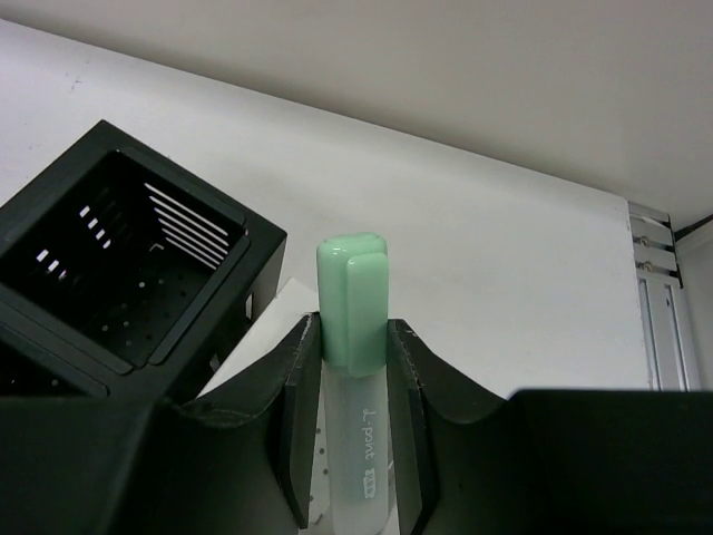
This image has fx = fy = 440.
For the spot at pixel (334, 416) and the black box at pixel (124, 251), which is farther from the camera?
the black box at pixel (124, 251)

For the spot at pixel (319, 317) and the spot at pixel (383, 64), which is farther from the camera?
the spot at pixel (383, 64)

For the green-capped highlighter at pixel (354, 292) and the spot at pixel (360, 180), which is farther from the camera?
the spot at pixel (360, 180)

